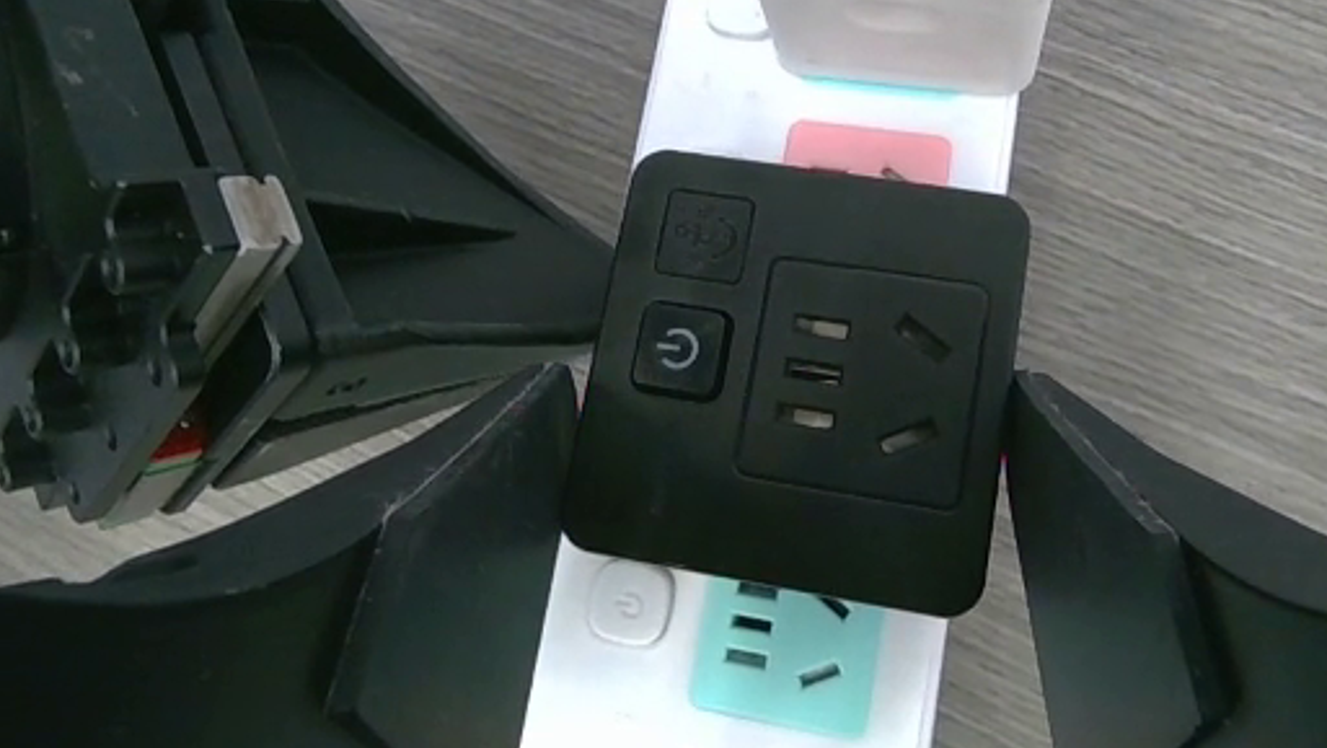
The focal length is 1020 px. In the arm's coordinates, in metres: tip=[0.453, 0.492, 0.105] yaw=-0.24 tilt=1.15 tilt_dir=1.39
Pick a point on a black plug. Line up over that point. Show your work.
Black plug: at (805, 368)
Going straight down, the gripper lands at: (786, 397)
Error right in the image ~ 0.005 m
Error up in the image ~ 0.001 m
Image right, in the arm's axes = (cos(yaw), sin(yaw)) = (cos(-0.24), sin(-0.24)) = (0.971, -0.238)
Image up, in the arm's axes = (-sin(yaw), cos(yaw)) = (0.238, 0.971)
Move = error right * image right + error up * image up = 0.005 * (0.971, -0.238) + 0.001 * (0.238, 0.971) = (0.005, 0.000) m
New position = tip + move = (0.453, 0.492) + (0.005, 0.000) = (0.458, 0.492) m
Length of the move = sqrt(0.005**2 + 0.000**2) = 0.005 m
Lined up already (within 0.02 m)? 0.005 < 0.02, so yes
